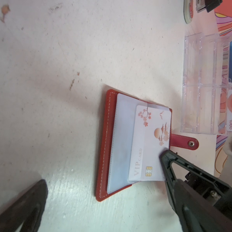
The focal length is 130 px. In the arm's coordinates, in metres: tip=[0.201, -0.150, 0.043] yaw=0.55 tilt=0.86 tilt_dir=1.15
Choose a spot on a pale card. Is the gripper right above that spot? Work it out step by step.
Pale card: at (150, 140)
Spot straight below the gripper: (83, 172)
Offset right in the picture ≈ 0.084 m
Offset up in the picture ≈ 0.019 m
Picture right, in the arm's axes = (cos(yaw), sin(yaw)) = (cos(0.55), sin(0.55)) = (0.853, 0.523)
Picture up, in the arm's axes = (-sin(yaw), cos(yaw)) = (-0.523, 0.853)
Move = offset right × picture right + offset up × picture up = 0.084 × (0.853, 0.523) + 0.019 × (-0.523, 0.853) = (0.062, 0.060) m
Target = tip + move = (0.201, -0.150) + (0.062, 0.060) = (0.263, -0.090) m
Length of the move = √(0.062² + 0.060²) = 0.086 m
Lined up (within 0.02 m)? 0.086 ≥ 0.02, so no
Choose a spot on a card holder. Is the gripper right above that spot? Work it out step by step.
Card holder: at (103, 144)
Spot straight below the gripper: (83, 172)
Offset right in the picture ≈ 0.020 m
Offset up in the picture ≈ 0.023 m
Picture right, in the arm's axes = (cos(yaw), sin(yaw)) = (cos(0.55), sin(0.55)) = (0.853, 0.523)
Picture up, in the arm's axes = (-sin(yaw), cos(yaw)) = (-0.523, 0.853)
Move = offset right × picture right + offset up × picture up = 0.020 × (0.853, 0.523) + 0.023 × (-0.523, 0.853) = (0.005, 0.030) m
Target = tip + move = (0.201, -0.150) + (0.005, 0.030) = (0.206, -0.120) m
Length of the move = √(0.005² + 0.030²) = 0.030 m
Lined up (within 0.02 m)? 0.030 ≥ 0.02, so no
